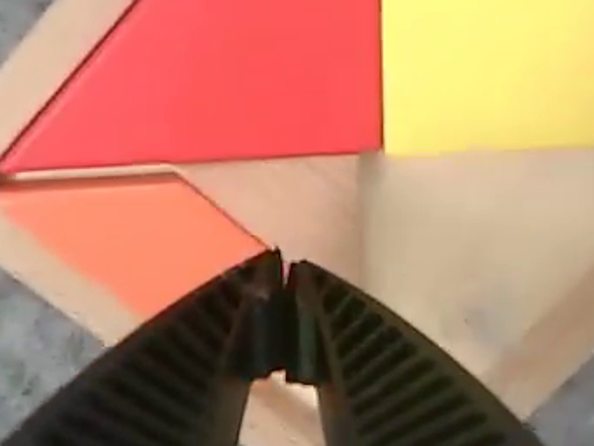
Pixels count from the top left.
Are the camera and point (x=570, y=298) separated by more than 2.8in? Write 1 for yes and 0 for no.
1
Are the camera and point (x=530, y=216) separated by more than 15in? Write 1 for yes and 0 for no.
0
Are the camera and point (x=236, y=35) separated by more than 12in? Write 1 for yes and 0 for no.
0
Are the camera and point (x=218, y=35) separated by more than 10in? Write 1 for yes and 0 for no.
0
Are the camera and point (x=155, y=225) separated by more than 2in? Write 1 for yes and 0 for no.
1
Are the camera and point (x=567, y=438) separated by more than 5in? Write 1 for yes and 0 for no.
1
